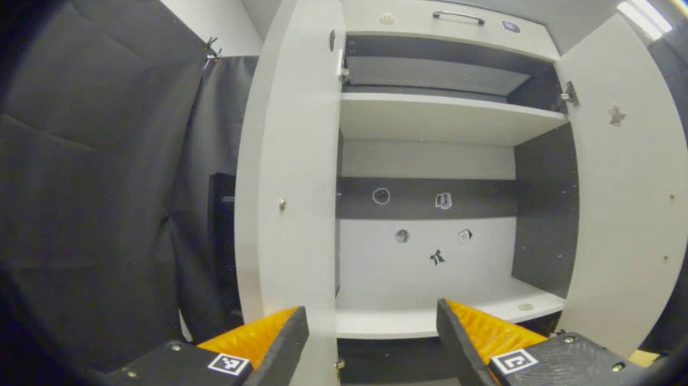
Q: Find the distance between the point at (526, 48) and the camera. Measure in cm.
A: Approximately 36 cm.
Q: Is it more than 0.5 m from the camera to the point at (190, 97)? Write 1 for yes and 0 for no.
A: 1
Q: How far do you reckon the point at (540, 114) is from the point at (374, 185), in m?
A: It's about 0.42 m.
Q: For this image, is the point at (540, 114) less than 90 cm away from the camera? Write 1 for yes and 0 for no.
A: 1
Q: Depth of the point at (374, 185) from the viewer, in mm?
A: The point at (374, 185) sits about 603 mm away.
